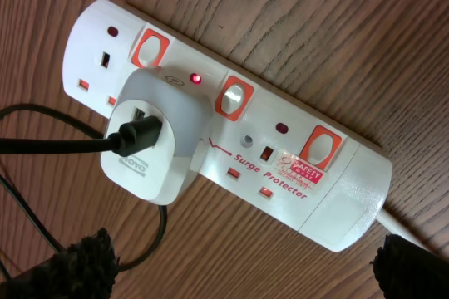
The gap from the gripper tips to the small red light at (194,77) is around 10 cm.
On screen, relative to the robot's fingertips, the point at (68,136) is higher.
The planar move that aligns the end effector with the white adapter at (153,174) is 5 cm to the left and 1 cm up.
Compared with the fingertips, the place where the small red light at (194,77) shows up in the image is higher.
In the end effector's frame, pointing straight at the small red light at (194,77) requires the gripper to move up.
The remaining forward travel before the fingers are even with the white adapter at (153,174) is 4 cm.
